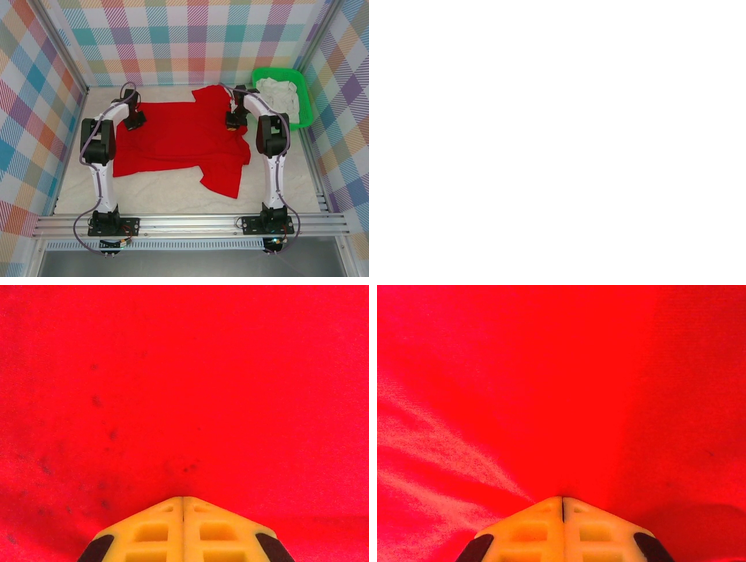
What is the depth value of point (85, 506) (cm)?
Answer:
roughly 9.1 centimetres
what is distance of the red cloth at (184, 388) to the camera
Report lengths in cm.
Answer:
roughly 8.0 centimetres
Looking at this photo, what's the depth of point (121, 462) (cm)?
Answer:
roughly 8.6 centimetres
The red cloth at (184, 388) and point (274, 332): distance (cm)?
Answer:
roughly 3.5 centimetres
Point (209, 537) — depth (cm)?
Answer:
roughly 7.2 centimetres
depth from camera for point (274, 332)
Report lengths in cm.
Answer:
roughly 7.5 centimetres
